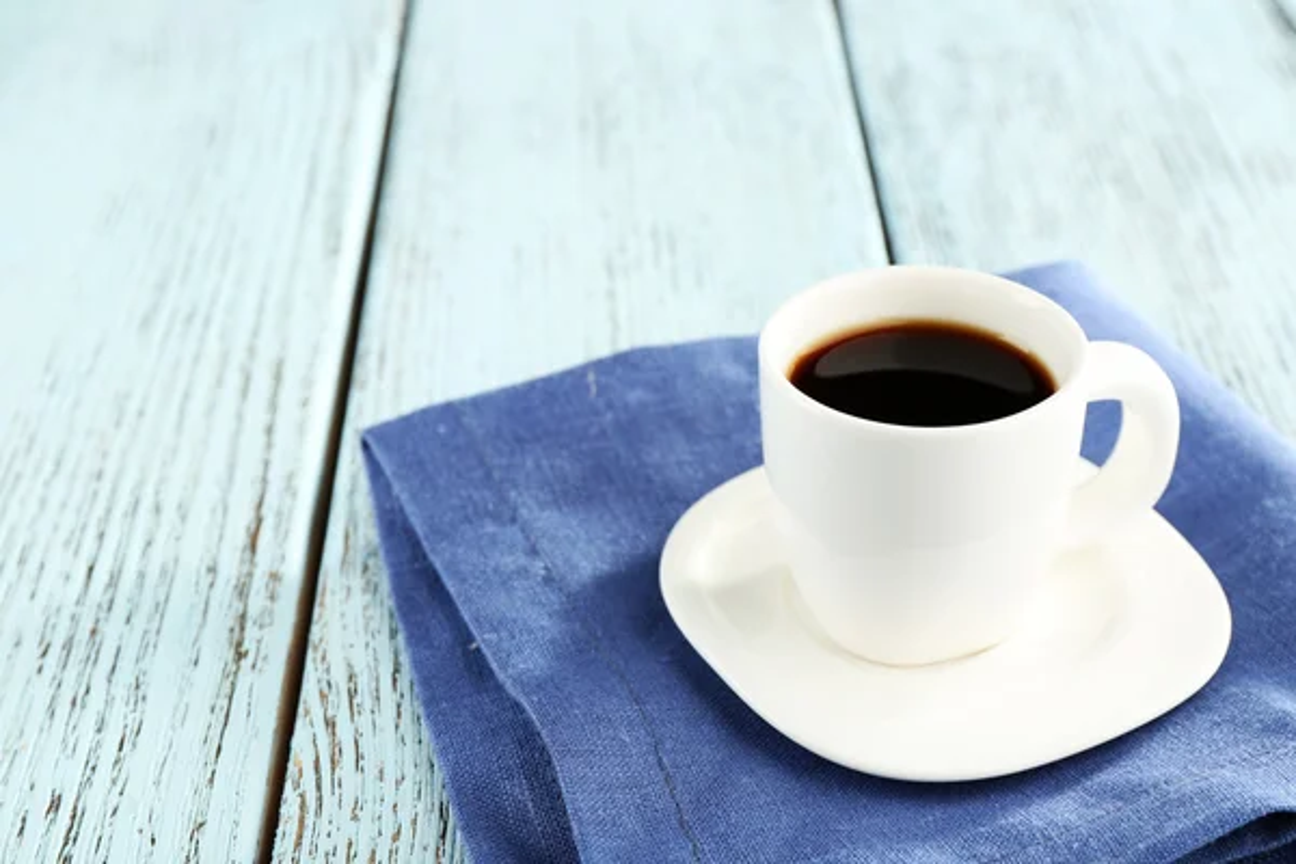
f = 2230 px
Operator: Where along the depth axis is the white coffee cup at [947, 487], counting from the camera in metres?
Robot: 0.431
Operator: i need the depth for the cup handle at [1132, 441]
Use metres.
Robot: 0.465
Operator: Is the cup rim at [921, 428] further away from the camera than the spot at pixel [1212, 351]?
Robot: No.
